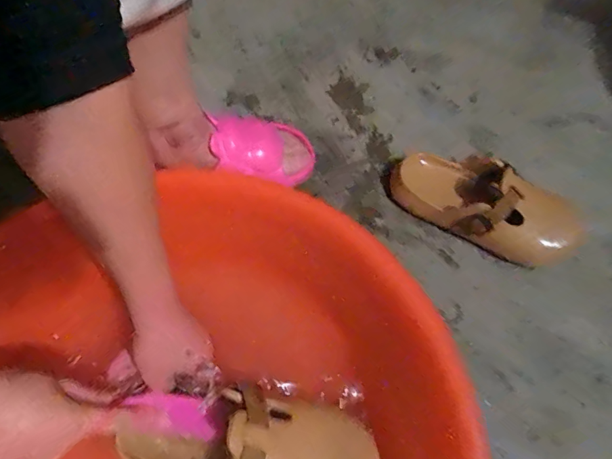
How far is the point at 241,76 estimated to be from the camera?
25.84 inches

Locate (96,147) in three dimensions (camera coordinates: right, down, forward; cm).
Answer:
(-13.9, -5.5, 27.1)

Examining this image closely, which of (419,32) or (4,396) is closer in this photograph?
(4,396)

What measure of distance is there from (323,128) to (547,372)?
1.453 feet

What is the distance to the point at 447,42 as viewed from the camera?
0.678 metres

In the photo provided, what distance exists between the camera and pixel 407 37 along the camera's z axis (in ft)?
2.382

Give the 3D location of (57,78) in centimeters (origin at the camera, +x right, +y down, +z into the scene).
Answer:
(-15.0, -9.1, 24.7)

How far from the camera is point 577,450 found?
44.6 cm

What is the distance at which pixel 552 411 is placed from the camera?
0.467 meters

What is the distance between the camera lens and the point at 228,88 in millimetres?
645

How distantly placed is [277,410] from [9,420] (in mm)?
214

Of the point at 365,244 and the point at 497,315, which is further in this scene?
the point at 497,315

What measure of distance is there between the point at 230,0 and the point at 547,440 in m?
0.786

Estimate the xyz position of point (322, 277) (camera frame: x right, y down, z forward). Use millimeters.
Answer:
(16, 46, 393)

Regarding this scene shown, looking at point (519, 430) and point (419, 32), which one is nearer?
point (519, 430)

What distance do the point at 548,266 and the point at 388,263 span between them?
282 mm

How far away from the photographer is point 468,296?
0.520 metres

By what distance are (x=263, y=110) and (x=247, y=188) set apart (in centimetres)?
28.0

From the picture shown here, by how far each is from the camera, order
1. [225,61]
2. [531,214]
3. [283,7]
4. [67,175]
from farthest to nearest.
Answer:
[283,7] > [225,61] > [531,214] > [67,175]

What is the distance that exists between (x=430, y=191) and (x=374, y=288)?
0.220 meters

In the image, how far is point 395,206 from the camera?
556mm

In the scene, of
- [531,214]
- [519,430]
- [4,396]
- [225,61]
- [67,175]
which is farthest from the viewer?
[225,61]

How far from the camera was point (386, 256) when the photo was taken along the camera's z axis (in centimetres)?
36.9
